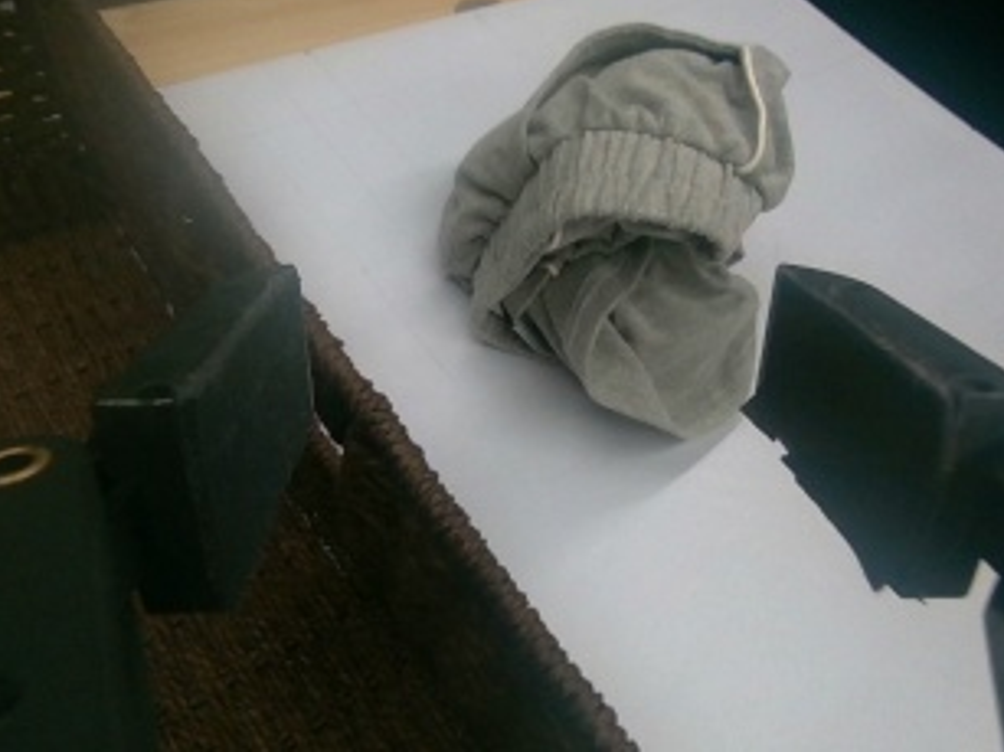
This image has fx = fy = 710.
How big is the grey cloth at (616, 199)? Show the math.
Actual span ≈ 14.8 cm
Edges: (581, 376), (651, 26)
Span in the image = sqrt((651 - 581)^2 + (376 - 26)^2) = 357 px
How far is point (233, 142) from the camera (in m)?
0.354
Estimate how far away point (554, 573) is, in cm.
26.9
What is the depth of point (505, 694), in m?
0.164
